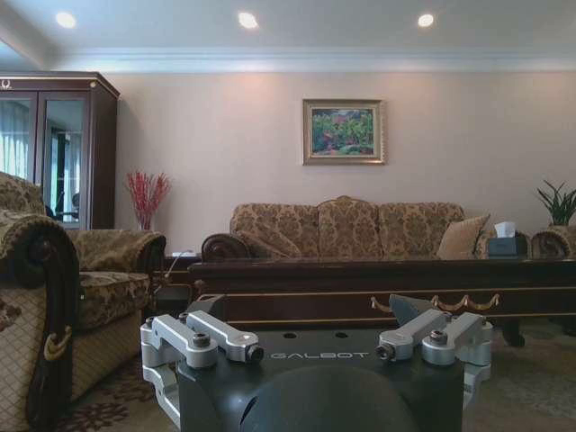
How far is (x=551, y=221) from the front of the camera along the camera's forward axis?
3.234 metres

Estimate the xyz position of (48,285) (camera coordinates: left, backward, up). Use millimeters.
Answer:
(738, -1075, -197)

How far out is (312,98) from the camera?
342.2 cm

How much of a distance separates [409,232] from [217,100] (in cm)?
216.2

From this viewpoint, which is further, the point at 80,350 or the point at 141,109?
the point at 141,109

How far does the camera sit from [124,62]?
340.2cm

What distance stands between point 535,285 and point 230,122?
2834 mm

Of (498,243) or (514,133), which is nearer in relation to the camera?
(498,243)

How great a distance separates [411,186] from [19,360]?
3141 mm

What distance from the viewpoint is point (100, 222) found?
9.927 ft

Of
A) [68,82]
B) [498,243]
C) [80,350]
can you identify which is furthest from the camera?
[68,82]

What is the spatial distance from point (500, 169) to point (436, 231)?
1.071 m

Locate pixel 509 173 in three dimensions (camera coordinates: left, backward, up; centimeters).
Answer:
(-212.7, -339.6, 46.5)

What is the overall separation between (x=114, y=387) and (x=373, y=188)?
8.671 feet

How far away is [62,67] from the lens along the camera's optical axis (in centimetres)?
338.3

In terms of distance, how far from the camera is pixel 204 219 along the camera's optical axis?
3.307 metres

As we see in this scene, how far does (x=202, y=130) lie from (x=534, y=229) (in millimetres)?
3237

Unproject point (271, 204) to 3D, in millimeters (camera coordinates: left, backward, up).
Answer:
(157, -3085, 144)

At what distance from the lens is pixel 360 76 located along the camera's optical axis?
11.332ft

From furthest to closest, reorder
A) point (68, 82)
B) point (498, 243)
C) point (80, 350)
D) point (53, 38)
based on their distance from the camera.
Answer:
point (53, 38) → point (68, 82) → point (498, 243) → point (80, 350)

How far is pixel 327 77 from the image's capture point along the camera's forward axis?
11.303ft

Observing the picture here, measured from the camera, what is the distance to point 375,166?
3384 millimetres

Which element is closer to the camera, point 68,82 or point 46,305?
point 46,305
